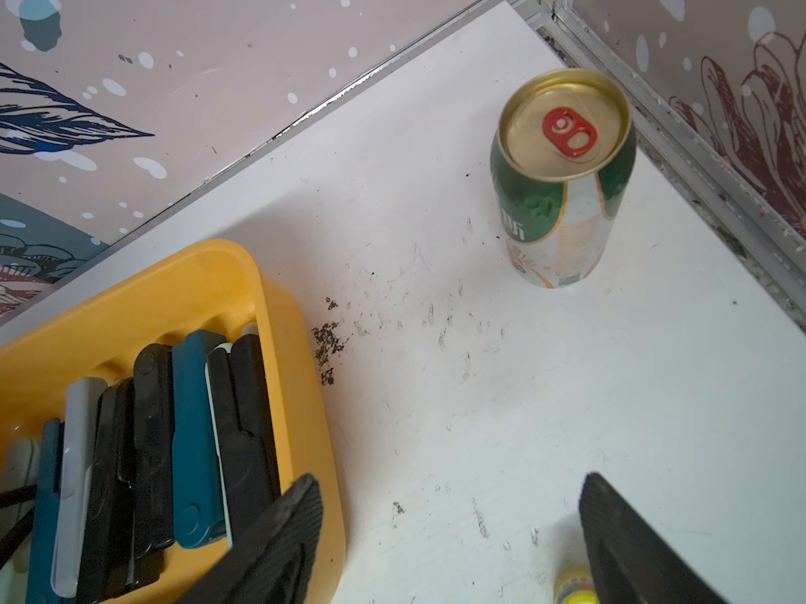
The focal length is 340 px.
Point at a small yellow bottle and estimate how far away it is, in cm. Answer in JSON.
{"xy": [575, 582], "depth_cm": 17.6}
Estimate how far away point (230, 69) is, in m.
0.327
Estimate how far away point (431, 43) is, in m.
0.363
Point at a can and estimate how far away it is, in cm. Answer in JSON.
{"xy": [565, 143], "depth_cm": 14.1}
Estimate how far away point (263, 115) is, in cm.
36.7
